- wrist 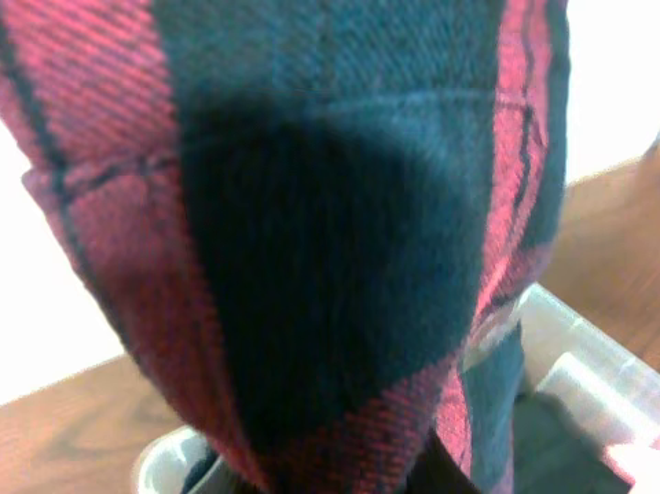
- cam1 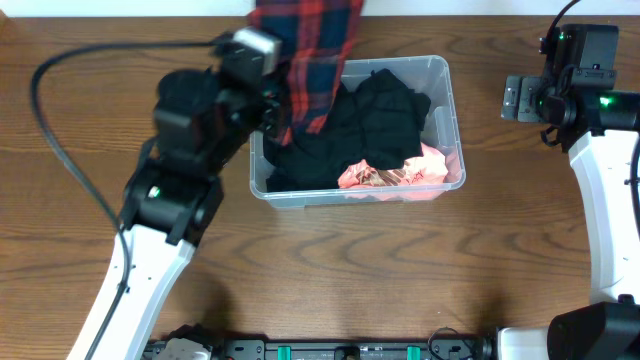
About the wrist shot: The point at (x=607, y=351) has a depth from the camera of 381 mm.
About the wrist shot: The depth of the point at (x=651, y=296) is 599 mm.
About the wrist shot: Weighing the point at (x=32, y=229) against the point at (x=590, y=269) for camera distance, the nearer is the point at (x=32, y=229).
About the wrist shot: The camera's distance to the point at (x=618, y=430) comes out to 383 mm.
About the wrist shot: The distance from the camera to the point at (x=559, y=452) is 362 mm.
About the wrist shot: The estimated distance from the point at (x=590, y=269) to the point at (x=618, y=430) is 314 mm.
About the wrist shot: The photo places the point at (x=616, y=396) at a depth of 381 mm.
